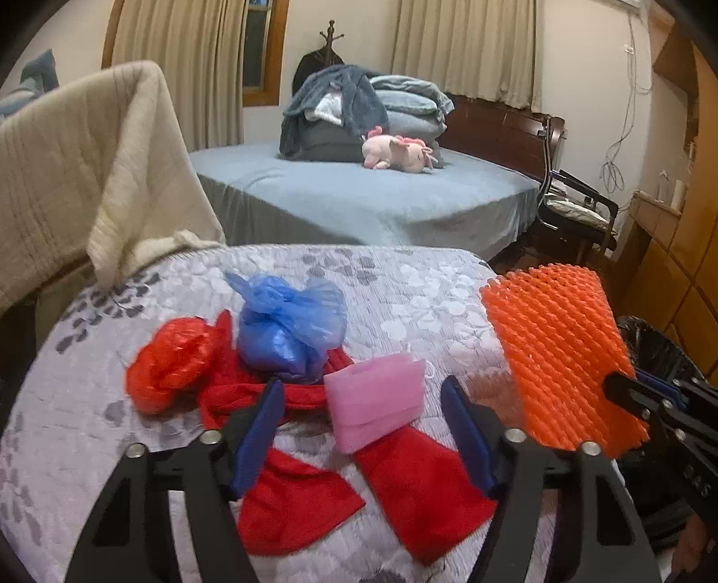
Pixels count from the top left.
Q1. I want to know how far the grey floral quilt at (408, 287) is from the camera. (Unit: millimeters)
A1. 303

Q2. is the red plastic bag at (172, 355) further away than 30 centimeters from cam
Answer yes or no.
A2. no

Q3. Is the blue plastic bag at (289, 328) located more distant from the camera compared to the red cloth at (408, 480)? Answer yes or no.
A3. yes

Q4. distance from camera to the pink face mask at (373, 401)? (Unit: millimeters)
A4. 136

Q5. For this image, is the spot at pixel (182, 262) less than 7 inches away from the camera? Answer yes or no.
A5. no

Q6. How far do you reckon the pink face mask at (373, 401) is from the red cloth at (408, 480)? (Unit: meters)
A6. 0.055

